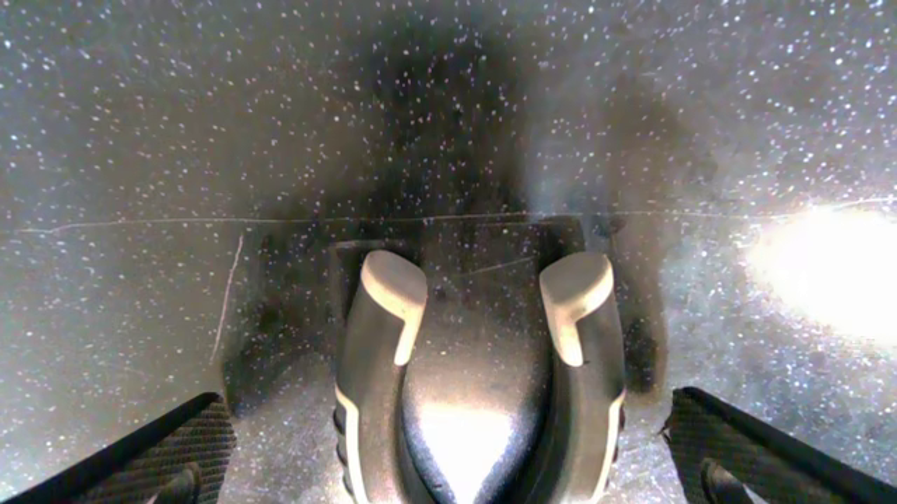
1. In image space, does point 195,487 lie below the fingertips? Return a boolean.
True.
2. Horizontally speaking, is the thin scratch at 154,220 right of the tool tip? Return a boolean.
False
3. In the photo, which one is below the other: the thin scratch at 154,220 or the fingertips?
In the photo, the fingertips are below the thin scratch at 154,220.
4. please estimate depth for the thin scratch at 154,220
Along the camera's viewing axis, the thin scratch at 154,220 is 8.4 cm out.
